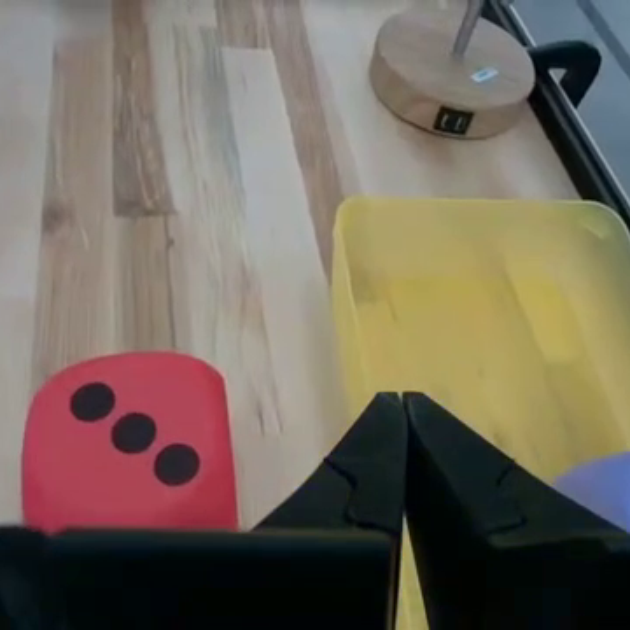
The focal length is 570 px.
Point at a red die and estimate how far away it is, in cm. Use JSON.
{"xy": [126, 436], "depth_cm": 22.2}
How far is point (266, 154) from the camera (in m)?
0.430
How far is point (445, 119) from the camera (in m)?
0.462
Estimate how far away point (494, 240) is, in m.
0.387
